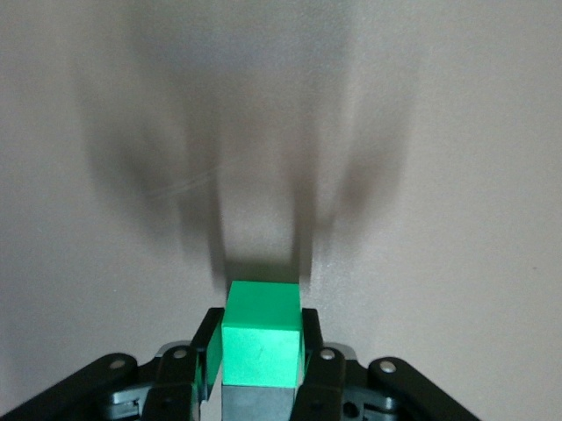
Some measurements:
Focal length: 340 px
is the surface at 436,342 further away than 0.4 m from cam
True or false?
False
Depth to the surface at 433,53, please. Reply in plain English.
It's about 0.135 m away.
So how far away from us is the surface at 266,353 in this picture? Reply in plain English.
About 0.144 m from the camera.
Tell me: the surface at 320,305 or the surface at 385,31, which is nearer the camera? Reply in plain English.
Should be the surface at 385,31.
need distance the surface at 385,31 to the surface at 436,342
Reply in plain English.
~0.159 m
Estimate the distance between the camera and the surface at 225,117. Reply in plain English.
I'd estimate 0.148 m.
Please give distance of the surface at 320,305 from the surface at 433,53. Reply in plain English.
Around 0.129 m.
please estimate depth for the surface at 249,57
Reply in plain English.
Close to 0.139 m.
